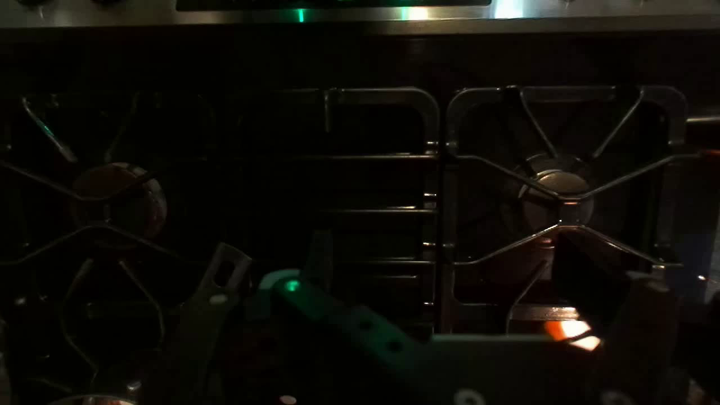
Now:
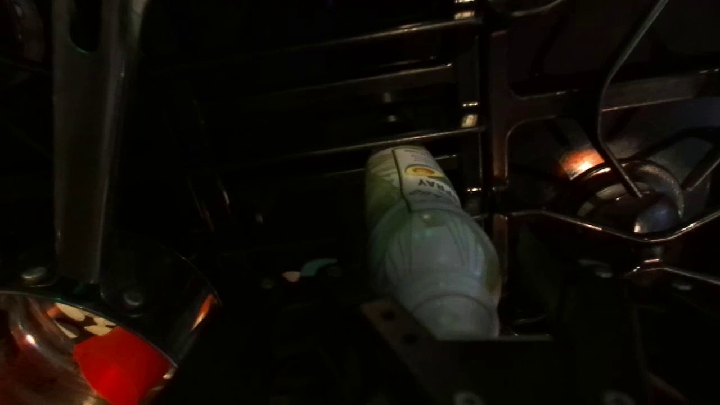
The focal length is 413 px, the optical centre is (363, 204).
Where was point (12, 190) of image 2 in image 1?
[111, 311]
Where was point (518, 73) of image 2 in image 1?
[465, 285]
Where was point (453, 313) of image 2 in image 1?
out of view
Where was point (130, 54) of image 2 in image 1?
[238, 285]
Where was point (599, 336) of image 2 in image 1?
on the gripper
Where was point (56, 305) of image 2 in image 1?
[119, 401]
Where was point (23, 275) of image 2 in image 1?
[127, 388]
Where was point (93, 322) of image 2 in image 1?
out of view
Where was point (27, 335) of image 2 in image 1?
out of view
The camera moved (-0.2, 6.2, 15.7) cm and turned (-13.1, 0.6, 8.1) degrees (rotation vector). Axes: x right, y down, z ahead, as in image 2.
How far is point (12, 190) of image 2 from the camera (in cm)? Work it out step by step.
Same point in image 1: (111, 311)
Lens distortion: small
Without the rotation = (111, 311) rotated by (13.1, -0.6, -8.1) degrees = (126, 248)
Parallax in x = 126 - 12 = 114 px
Pixels from centre = 126 - 363 = -237 px
Depth = (focal length × move right - pixels from centre × move ahead) / parallax = (413 × (-0.2) - (-237) × 15.7) / 114 = (-82.6 - (-3720.9)) / 114 = 3638.3 / 114 = 31.9 cm
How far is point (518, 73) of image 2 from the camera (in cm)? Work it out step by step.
Same point in image 1: (465, 285)
Lens distortion: small
Without the rotation = (465, 285) rotated by (13.1, -0.6, -8.1) degrees = (463, 175)
Parallax in y = 175 - 73 = 102 px
Pixels from centre = 175 - 204 = -29 px
Depth = (focal length × move down - pixels from centre × move ahead) / parallax = (413 × 6.2 - (-29) × 15.7) / 102 = (2560.6 - (-455.3)) / 102 = 3015.9 / 102 = 29.6 cm
